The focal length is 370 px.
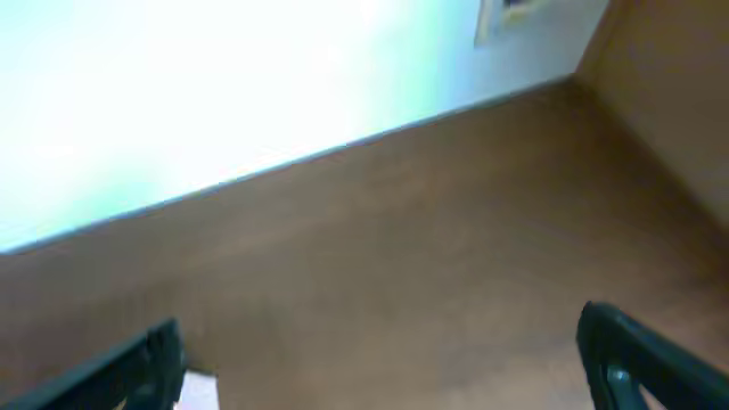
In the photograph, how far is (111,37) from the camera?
40.4 centimetres

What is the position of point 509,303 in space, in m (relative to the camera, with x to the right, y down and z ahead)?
(0.198, 0.134, 0.492)

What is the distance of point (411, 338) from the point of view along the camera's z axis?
481 mm

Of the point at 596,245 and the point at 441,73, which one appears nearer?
the point at 596,245

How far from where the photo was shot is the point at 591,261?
508 millimetres

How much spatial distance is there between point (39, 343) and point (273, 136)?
1.494ft

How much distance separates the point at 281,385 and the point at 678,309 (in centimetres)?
51.4

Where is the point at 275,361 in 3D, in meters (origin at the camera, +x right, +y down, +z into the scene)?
(-0.113, 0.208, 0.484)

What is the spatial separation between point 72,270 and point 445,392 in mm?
596

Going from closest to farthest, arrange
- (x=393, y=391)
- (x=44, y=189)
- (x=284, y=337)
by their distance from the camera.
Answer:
1. (x=393, y=391)
2. (x=284, y=337)
3. (x=44, y=189)

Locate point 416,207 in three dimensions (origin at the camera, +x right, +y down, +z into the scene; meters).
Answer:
(0.086, 0.007, 0.580)

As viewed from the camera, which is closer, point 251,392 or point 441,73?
point 251,392

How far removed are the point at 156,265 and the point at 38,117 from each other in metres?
0.251

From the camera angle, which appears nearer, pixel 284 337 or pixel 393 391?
pixel 393 391

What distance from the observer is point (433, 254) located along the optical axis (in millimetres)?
538

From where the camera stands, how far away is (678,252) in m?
0.502

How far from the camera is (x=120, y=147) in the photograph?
52.7 cm

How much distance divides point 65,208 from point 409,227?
553 millimetres

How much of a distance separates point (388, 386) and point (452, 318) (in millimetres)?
120

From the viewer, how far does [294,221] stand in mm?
591

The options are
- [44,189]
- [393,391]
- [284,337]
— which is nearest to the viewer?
[393,391]

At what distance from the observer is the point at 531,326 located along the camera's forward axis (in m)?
0.474

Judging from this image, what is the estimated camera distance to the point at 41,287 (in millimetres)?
576
